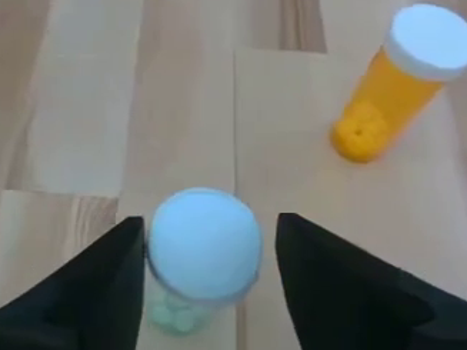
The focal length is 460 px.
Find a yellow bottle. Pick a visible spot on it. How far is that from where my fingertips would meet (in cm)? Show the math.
Where the fingertips would meet: at (208, 236), depth ~ 11.0 cm
Yellow bottle: at (429, 50), depth ~ 13.6 cm
Ahead = object depth - fingertip depth = 13.6 - 11.0 = 2.6 cm
Right of the fingertips ~ 6.8 cm
Down from the fingertips ~ -5.0 cm
Straight-line distance = sqrt(ahead**2 + right**2 + down**2) = sqrt(2.6**2 + 6.8**2 + (-5.0)**2) = 8.8 cm
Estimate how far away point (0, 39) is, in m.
0.21
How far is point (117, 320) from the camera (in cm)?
7.7
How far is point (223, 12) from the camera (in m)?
0.23
